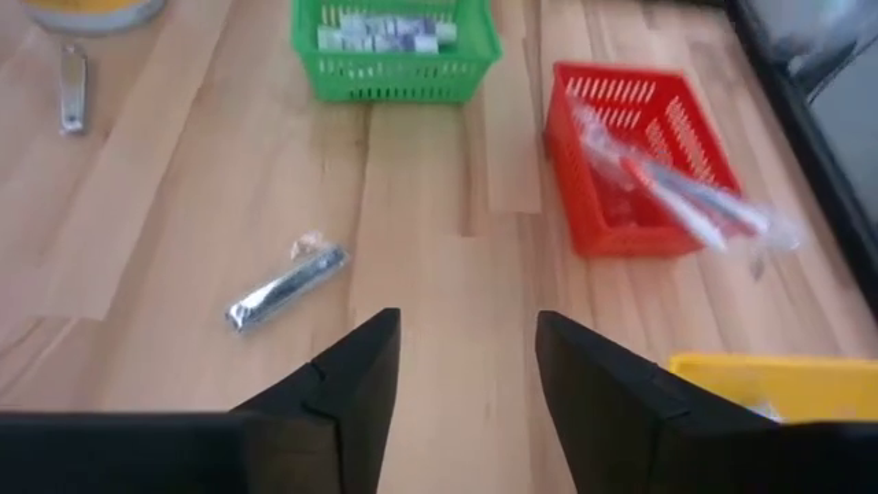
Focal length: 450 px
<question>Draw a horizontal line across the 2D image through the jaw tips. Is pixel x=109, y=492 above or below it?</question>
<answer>Below.</answer>
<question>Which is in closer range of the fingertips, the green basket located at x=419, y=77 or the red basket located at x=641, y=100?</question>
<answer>The green basket.</answer>
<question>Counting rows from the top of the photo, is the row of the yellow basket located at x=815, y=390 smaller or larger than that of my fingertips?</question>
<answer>Larger.</answer>
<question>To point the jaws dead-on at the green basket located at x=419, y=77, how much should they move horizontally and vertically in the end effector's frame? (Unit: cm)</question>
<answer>2.4 centimeters left / 6.0 centimeters up.</answer>
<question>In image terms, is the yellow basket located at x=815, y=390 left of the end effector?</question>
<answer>No.</answer>
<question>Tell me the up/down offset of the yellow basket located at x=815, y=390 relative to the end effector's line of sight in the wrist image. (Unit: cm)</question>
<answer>11.4 centimeters down.</answer>
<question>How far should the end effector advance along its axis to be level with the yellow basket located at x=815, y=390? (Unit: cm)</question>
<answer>Around 12.0 centimeters.</answer>
